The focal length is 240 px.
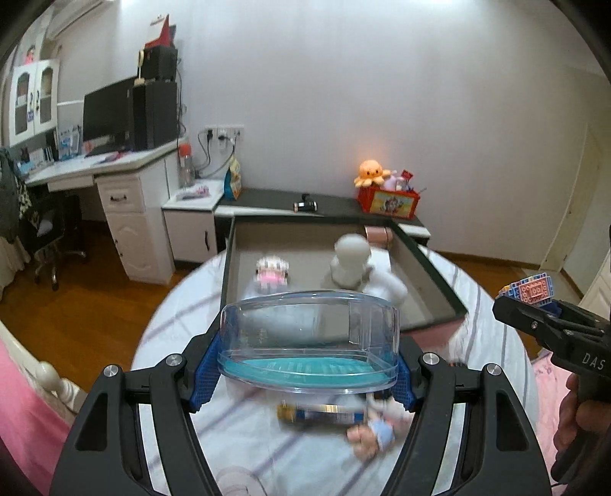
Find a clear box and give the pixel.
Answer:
(309,340)

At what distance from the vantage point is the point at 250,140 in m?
1.240

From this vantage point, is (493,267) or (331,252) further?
(493,267)

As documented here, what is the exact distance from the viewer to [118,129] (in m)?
0.969

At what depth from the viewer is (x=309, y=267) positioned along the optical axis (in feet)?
1.144

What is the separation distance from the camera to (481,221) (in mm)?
1505

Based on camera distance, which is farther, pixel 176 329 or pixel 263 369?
pixel 176 329

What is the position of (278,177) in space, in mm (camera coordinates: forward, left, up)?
(1369, 127, 442)

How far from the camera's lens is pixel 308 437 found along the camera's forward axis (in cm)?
15.8

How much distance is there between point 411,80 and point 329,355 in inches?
60.33

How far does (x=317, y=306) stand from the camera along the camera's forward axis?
8.3 cm

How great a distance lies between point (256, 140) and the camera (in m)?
1.240

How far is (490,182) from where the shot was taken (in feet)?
4.314

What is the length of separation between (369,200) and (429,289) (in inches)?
39.72

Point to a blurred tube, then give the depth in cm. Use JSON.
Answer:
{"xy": [321, 414], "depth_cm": 16.5}

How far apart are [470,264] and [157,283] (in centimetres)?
239.7

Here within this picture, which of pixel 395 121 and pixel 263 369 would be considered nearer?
pixel 263 369

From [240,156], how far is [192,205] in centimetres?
43.3

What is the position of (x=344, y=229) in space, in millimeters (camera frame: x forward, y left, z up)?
(394, -76, 36)
